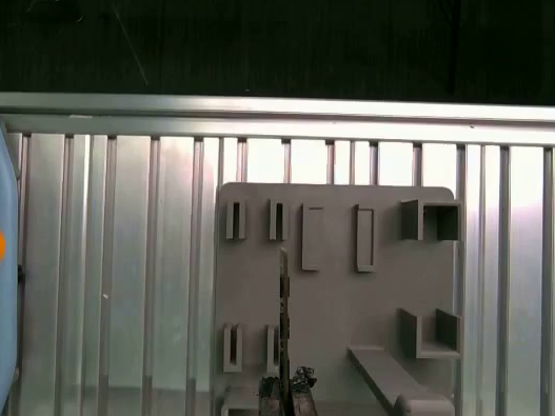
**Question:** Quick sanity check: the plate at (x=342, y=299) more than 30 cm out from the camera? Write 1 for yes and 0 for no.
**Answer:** 1

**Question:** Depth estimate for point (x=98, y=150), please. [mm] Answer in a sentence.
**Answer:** Point (x=98, y=150) lies at roughly 370 mm from the camera.

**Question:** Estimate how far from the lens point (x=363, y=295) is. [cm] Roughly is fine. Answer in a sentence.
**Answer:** Relative to the camera, point (x=363, y=295) sits at a depth of 37 cm.

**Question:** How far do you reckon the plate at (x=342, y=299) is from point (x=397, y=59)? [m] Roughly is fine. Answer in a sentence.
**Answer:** Between the plate at (x=342, y=299) and point (x=397, y=59), the distance is 0.97 m.

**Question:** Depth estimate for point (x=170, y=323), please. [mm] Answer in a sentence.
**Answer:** The camera is separated from point (x=170, y=323) by 365 mm.

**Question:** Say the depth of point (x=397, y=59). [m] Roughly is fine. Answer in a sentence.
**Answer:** From the lens, point (x=397, y=59) is about 1.16 m away.

